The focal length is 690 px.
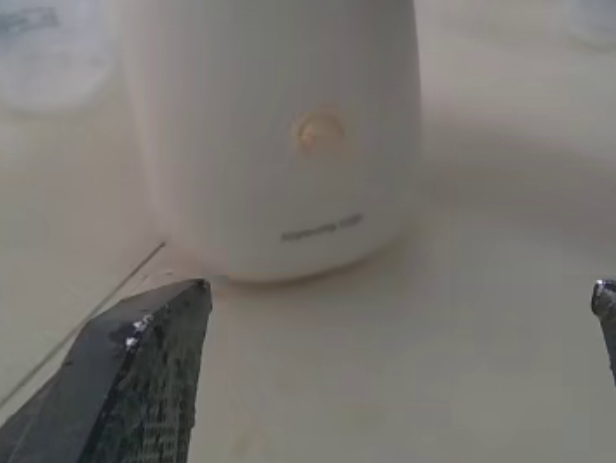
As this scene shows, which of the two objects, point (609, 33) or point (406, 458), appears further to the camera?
point (609, 33)

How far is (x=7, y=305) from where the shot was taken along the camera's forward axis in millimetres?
326

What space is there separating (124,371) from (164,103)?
0.214 meters

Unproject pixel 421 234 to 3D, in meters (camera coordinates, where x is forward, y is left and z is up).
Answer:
(0.342, -0.057, -0.001)

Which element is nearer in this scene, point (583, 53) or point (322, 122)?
point (322, 122)

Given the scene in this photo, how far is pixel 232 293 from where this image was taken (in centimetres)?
32.4

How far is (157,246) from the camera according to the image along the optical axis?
351 mm

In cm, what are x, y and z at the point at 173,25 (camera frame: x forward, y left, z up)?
(24.8, 4.8, 7.3)

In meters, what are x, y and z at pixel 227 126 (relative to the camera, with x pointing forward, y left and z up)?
(0.267, 0.031, 0.041)

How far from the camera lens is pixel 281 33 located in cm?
24.7

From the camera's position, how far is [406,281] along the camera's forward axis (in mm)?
322

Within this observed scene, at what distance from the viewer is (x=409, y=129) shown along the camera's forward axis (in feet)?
0.988

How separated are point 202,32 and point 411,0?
8.6 cm

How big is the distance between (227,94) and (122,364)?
7.86 inches

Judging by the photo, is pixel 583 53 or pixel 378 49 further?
pixel 583 53

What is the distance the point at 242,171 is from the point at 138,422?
0.215m

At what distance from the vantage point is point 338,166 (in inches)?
11.20

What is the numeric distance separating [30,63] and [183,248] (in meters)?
0.180

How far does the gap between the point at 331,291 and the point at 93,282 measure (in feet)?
0.380

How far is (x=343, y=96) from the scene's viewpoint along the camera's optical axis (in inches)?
10.50

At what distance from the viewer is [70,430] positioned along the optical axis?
63mm
